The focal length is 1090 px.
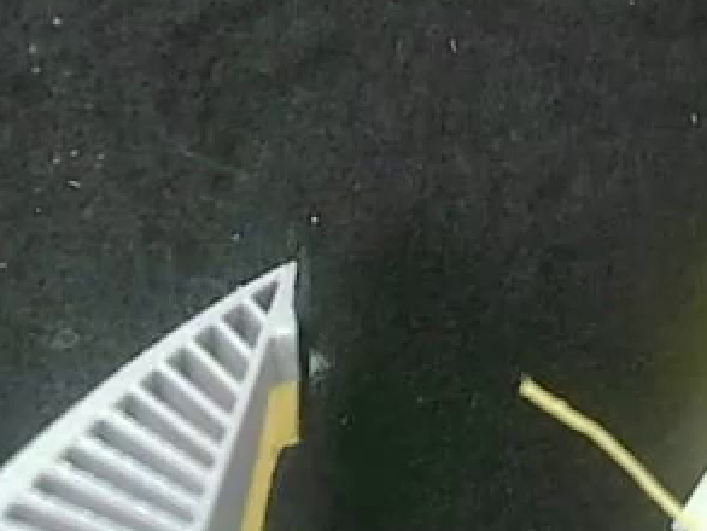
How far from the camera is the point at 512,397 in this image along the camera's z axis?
0.145 meters

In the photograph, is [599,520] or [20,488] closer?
[20,488]

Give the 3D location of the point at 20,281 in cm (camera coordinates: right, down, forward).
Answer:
(-4.2, 0.2, 14.5)

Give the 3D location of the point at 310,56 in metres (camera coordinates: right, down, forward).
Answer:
(-0.006, -0.028, 0.147)

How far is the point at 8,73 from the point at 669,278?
0.302 ft

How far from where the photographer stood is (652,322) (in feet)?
0.479

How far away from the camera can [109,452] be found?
9.7cm

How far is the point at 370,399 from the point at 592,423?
0.096 feet

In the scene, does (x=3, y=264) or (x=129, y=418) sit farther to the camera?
(x=3, y=264)

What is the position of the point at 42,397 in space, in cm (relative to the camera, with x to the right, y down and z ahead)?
(-3.9, 1.6, 14.4)

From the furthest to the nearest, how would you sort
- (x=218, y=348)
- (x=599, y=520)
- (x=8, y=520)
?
(x=599, y=520) > (x=218, y=348) > (x=8, y=520)

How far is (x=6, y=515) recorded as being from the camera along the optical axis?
9.1 centimetres

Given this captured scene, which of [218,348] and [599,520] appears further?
[599,520]

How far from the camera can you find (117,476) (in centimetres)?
9.6

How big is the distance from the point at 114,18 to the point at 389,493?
7.2 centimetres

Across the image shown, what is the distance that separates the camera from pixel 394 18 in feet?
0.485

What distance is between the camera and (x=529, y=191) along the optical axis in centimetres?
14.7

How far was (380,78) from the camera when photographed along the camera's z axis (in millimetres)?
147

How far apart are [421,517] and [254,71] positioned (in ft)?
0.204

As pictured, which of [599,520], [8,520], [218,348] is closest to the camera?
[8,520]

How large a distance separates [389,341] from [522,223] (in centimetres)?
2.4

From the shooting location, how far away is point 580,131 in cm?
14.7

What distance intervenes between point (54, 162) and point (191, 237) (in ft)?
0.067
